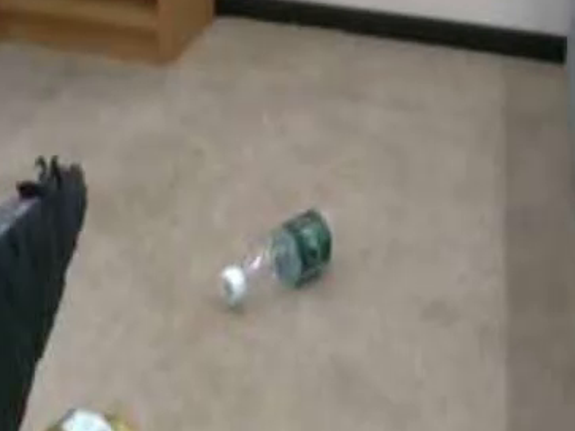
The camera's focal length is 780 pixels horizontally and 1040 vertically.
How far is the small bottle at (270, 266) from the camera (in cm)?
96.4
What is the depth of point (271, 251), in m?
0.971
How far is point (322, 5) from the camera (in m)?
1.812
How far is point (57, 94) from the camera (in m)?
1.422
